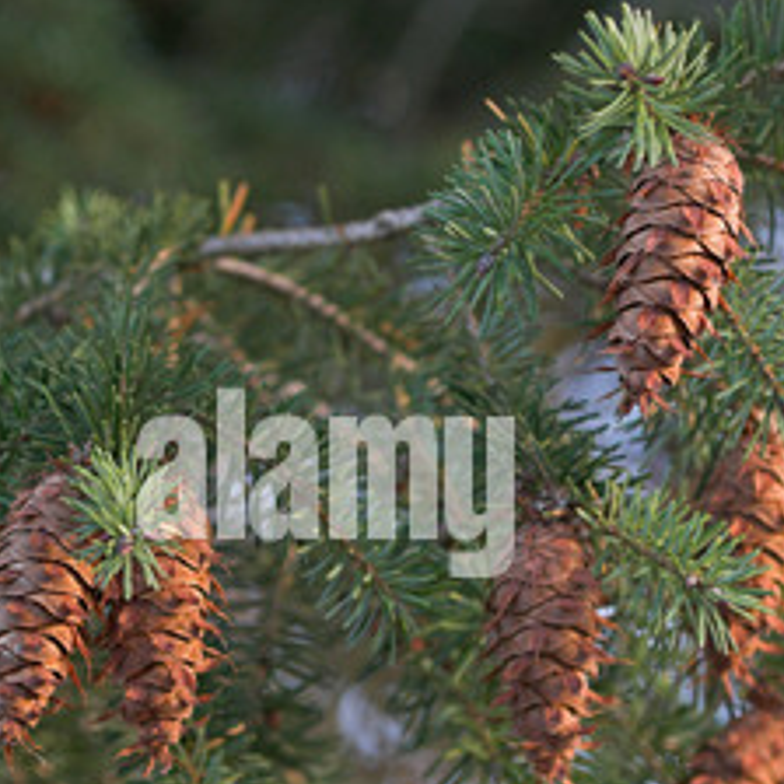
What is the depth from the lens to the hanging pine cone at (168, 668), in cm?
98.0
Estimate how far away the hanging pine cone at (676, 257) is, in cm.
98.1
